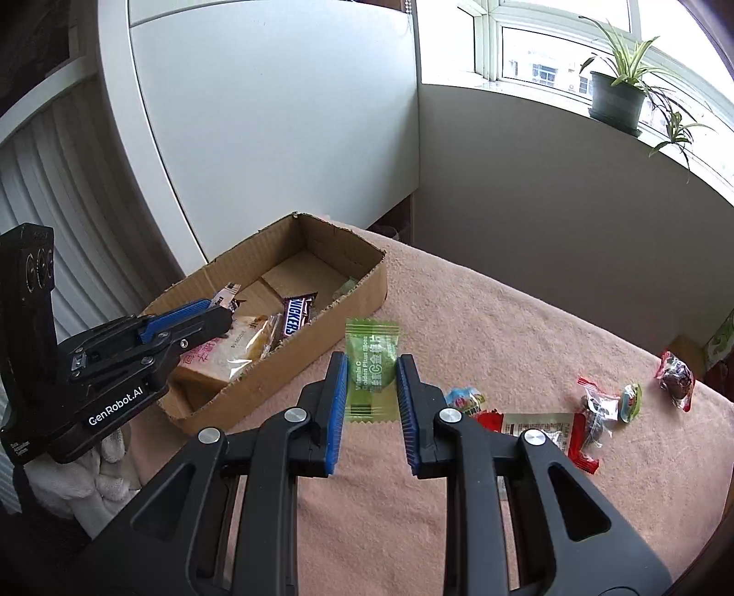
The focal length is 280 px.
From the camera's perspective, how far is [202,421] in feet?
0.590

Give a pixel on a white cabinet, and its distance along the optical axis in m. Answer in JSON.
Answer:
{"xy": [275, 115], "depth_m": 0.345}

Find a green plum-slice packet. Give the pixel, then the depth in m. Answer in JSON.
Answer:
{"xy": [370, 367], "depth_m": 0.119}

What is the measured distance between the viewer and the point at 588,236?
0.542 meters

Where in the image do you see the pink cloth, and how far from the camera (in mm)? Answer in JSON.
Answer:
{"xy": [505, 321], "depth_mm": 283}

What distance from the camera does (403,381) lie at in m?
0.099

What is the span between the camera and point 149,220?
26.1cm

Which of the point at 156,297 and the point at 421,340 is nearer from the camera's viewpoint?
the point at 421,340

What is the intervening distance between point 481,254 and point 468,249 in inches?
1.72

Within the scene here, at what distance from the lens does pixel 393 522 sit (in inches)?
6.22

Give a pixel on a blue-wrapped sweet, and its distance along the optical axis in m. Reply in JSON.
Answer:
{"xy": [464, 398], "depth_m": 0.213}

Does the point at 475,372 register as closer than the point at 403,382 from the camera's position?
No

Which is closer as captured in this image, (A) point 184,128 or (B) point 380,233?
(A) point 184,128

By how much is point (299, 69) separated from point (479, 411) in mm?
499

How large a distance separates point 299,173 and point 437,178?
448 mm

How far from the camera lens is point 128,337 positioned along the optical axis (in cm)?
14.1

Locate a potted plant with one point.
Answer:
[617,96]

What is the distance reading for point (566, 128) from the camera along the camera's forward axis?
1.419 ft

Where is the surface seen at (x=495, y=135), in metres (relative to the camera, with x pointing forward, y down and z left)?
(0.556, -0.369, -0.305)

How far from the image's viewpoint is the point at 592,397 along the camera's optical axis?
0.182m

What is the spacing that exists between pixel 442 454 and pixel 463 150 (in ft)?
2.397

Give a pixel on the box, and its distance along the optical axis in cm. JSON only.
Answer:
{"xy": [358, 294], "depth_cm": 26.0}

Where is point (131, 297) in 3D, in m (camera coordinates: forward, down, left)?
(0.364, 0.015, 0.413)
